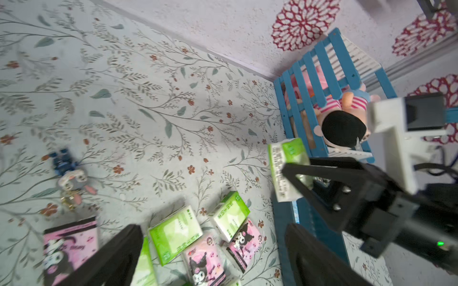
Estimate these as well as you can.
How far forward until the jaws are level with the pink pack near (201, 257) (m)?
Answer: 0.09 meters
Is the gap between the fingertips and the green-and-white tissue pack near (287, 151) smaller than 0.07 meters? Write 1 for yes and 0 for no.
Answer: 0
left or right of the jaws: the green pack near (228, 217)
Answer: Right
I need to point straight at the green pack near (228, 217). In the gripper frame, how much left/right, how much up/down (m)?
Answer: Right 0.02 meters, down 0.17 meters
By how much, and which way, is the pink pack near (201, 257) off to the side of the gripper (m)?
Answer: Left 0.03 meters
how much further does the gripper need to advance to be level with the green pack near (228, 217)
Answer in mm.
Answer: 150 millimeters
